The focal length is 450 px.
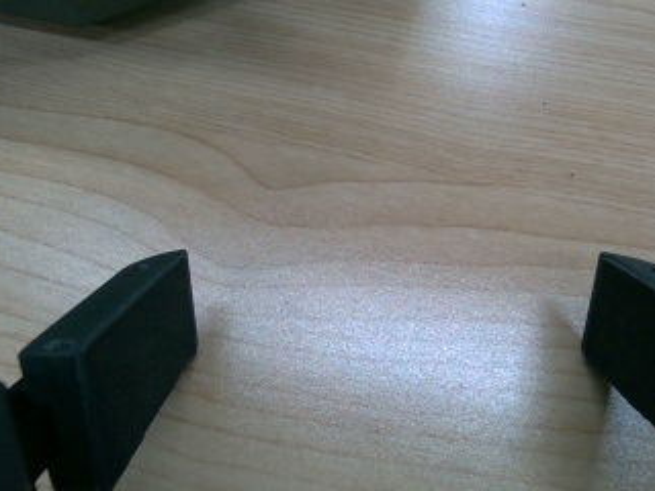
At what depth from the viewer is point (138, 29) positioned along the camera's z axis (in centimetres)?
17.8

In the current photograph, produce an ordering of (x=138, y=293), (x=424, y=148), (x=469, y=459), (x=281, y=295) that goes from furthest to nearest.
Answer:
(x=424, y=148) > (x=281, y=295) > (x=469, y=459) > (x=138, y=293)

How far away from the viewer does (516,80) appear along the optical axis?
0.16 m

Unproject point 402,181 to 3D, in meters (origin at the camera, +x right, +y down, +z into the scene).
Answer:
(0.023, -0.020, 0.137)

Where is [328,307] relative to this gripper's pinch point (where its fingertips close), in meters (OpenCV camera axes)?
(-0.014, 0.009, 0.006)

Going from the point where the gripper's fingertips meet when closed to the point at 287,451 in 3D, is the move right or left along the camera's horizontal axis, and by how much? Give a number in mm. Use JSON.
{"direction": "left", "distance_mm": 23}

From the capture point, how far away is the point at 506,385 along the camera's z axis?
0.346ft

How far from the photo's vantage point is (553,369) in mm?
107

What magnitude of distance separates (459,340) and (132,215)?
0.326 ft

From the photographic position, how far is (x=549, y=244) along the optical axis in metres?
0.12

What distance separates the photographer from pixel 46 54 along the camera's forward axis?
17.2 centimetres

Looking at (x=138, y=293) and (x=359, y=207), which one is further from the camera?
(x=359, y=207)

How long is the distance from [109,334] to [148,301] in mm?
11

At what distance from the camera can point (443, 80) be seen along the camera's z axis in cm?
15.8

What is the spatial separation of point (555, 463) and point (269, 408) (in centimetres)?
6.6

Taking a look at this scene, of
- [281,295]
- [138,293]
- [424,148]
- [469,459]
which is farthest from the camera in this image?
[424,148]

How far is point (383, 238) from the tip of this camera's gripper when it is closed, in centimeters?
1.8

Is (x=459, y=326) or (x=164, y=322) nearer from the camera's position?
(x=164, y=322)

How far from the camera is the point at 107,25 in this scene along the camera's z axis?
179 mm

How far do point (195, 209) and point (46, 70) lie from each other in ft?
0.29

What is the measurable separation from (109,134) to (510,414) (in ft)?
0.48

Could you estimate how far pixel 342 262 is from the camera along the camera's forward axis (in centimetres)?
12.4

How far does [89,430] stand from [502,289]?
9.8cm

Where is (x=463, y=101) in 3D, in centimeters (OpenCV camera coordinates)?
(4.7, -5.0, 15.3)

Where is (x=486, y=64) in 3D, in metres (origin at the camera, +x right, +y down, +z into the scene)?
(0.059, -0.067, 0.161)

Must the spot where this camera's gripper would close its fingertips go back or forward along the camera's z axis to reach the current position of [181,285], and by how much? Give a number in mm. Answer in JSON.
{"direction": "back", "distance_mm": 25}

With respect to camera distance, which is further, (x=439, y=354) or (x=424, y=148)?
(x=424, y=148)
